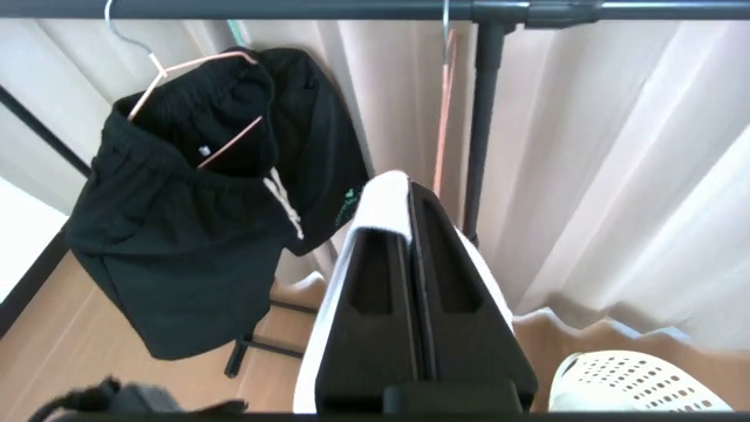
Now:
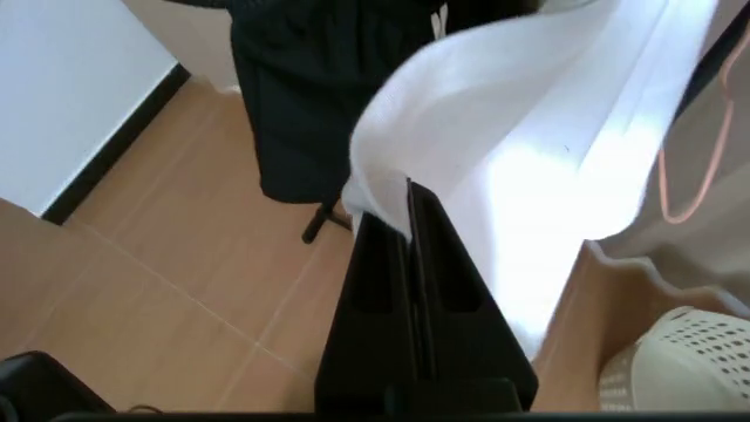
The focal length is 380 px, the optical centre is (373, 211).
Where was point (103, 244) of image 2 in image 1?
out of view
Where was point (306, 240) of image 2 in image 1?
[230, 375]
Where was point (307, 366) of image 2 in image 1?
out of view
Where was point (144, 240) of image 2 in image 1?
out of view
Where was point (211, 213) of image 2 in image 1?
[119, 373]
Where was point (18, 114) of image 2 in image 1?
out of view
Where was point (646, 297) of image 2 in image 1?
[555, 344]
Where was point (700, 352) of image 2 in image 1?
[609, 386]
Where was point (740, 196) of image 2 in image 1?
[580, 246]
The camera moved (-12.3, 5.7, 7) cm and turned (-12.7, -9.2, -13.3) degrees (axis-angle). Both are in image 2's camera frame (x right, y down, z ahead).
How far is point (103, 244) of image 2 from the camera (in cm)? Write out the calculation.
Same point in image 1: out of view, so can't triangulate
Estimated depth ≈ 156.2 cm
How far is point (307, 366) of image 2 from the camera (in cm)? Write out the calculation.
Same point in image 1: out of view, so can't triangulate
Estimated depth ≈ 122.7 cm
